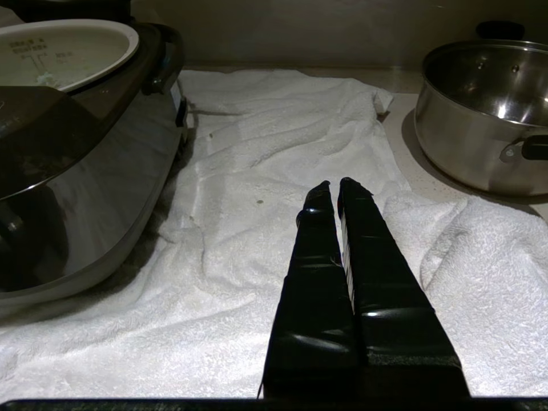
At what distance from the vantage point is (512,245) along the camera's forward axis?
0.875ft

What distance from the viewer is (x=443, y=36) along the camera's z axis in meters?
0.597

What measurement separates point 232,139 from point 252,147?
3.6 cm

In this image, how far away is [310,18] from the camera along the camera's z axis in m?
0.625

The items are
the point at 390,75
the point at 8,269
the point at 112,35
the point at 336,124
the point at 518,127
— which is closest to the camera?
the point at 8,269

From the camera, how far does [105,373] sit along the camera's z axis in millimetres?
302

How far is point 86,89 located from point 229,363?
0.260 metres

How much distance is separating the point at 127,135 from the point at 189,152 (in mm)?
173

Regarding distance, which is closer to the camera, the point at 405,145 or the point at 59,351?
the point at 59,351

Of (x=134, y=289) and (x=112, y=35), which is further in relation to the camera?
(x=112, y=35)

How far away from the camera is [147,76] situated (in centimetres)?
36.8

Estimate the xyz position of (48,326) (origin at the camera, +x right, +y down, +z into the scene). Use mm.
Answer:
(-195, 105, 340)

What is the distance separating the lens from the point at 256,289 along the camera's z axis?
34.7cm

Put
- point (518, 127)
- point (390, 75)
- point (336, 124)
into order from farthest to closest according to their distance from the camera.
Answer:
point (390, 75) → point (336, 124) → point (518, 127)

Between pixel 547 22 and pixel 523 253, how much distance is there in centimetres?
50.7

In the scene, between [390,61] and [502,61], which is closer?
[502,61]

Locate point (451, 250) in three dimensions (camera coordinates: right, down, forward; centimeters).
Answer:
(14.3, 3.6, 28.2)

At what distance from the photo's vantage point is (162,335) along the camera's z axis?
1.049 feet

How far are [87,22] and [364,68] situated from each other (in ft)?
1.420

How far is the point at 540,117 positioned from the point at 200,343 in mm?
527

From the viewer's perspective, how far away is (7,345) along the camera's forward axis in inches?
12.78

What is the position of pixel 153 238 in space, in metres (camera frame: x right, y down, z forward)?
(-0.127, 0.035, 0.406)

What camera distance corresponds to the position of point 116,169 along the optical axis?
1.026 ft
